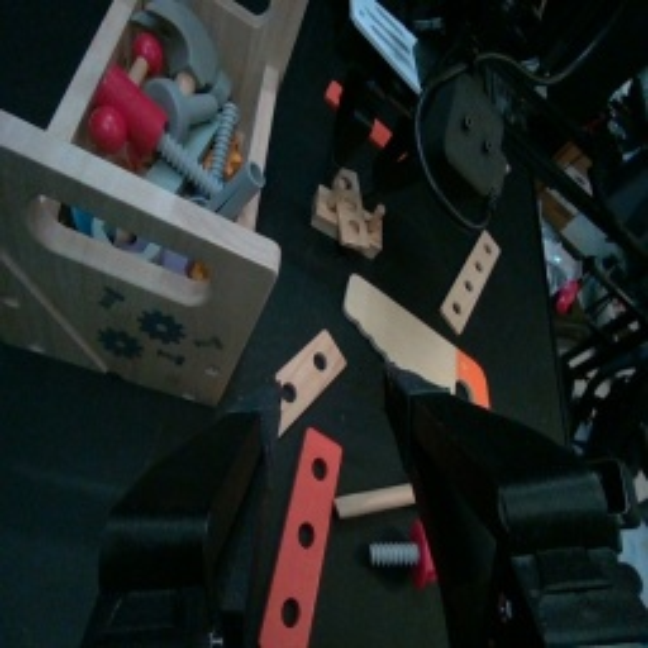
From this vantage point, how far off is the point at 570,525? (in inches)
Looks like 2.8 inches.
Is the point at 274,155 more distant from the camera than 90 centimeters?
No.
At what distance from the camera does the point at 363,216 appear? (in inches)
About 14.6 inches from the camera.
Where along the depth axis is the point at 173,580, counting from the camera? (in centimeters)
I'd estimate 6.8 centimeters.
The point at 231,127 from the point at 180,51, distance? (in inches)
Roughly 2.0 inches.
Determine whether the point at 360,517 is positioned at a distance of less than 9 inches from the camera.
No.
